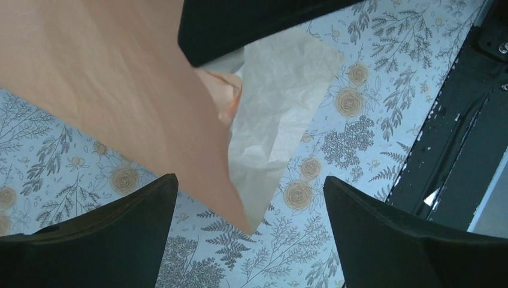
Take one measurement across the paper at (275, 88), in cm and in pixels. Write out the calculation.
True size ≈ 22.5 cm
Endpoints: (230, 177), (305, 33)
Apparent size = √((305 - 230)² + (177 - 33)²) = 162 px
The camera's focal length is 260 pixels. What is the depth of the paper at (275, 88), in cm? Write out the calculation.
Depth = focal length · true size / apparent size = 260 · 22.5 / 162 = 36.1 cm
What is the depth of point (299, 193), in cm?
35.5
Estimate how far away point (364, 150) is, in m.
0.36
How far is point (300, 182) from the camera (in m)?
0.35
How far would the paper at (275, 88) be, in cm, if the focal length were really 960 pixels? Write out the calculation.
Depth = focal length · true size / apparent size = 960 · 22.5 / 162 = 133.3 cm
